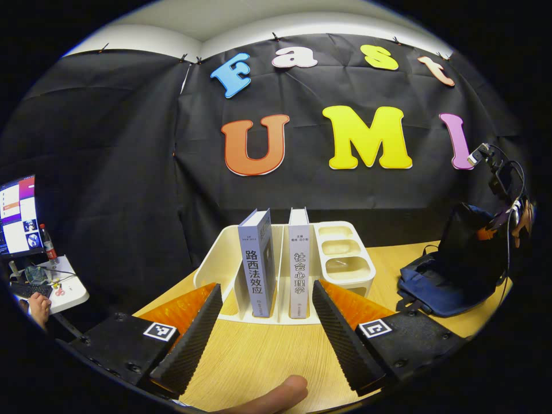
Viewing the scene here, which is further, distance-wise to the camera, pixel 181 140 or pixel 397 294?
pixel 181 140

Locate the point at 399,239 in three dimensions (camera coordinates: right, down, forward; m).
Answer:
(0.520, 0.150, 0.623)

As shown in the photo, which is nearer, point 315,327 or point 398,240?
point 315,327

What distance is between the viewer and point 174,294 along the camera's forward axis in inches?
15.87

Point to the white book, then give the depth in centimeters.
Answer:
(298, 261), 29.3 centimeters

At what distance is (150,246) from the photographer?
2.240 ft

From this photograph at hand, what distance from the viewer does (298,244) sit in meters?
0.286

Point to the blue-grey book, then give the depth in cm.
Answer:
(257, 261), 29.5 cm

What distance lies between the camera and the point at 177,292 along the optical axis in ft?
1.381

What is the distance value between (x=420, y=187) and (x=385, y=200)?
17.7cm

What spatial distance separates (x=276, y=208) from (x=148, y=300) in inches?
33.06

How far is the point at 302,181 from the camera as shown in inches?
27.53

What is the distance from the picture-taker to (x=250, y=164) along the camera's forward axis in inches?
28.93

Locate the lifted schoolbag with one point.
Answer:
(449, 269)

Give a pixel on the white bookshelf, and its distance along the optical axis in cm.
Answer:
(220, 269), 42.3 cm

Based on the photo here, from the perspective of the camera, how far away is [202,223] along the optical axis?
826 mm

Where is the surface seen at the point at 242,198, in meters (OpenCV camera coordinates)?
(-0.142, -0.043, 0.759)

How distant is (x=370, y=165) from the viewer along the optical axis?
61.4 centimetres

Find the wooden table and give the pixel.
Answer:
(255, 356)

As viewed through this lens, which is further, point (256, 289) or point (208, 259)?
point (208, 259)

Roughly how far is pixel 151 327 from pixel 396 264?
660mm

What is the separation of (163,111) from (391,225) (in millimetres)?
1195
